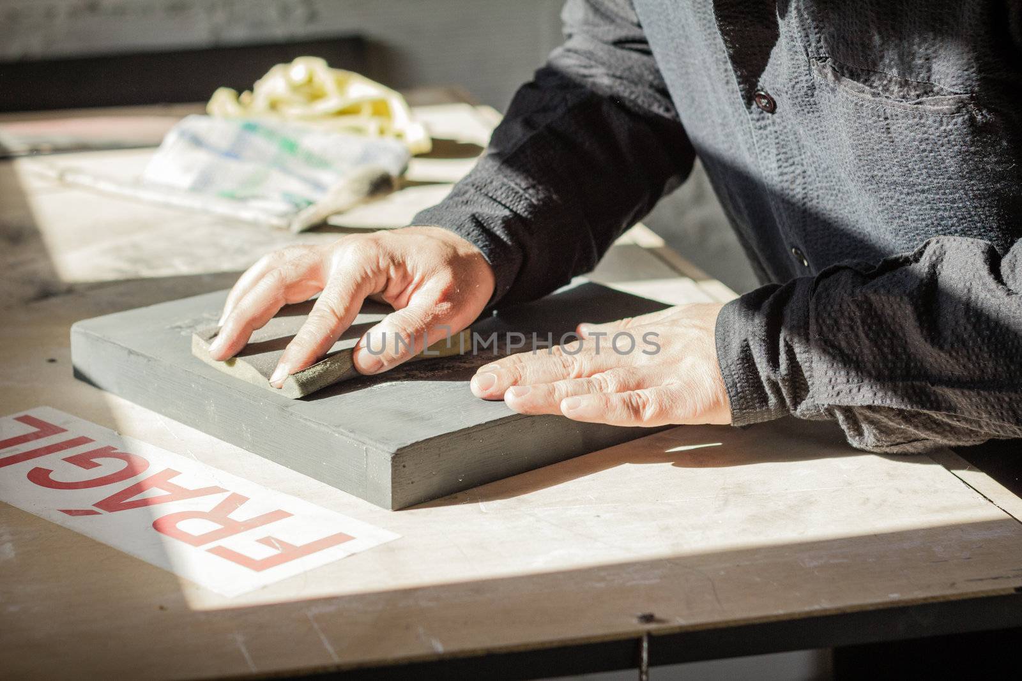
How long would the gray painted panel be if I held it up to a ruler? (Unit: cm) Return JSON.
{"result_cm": 38.3}
